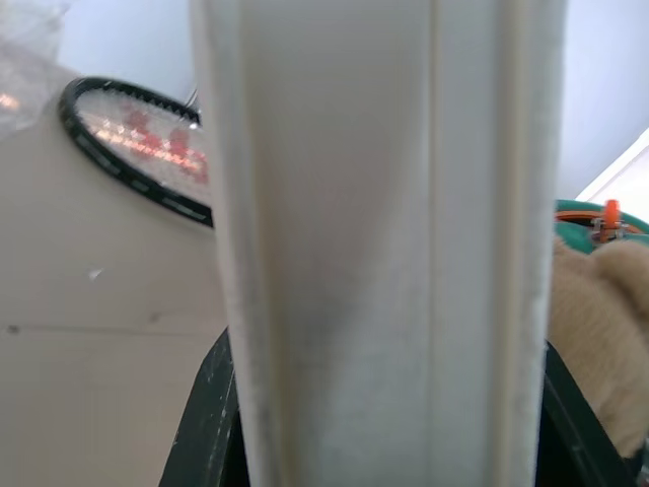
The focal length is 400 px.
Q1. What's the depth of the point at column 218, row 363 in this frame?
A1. 6.9 cm

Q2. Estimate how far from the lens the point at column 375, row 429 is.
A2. 6.1 cm

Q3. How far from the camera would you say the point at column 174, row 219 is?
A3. 41.7 cm

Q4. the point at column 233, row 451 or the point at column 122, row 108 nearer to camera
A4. the point at column 233, row 451

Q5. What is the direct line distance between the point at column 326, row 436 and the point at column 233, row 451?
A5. 1.4 cm

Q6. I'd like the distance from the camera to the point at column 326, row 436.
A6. 6.1 cm

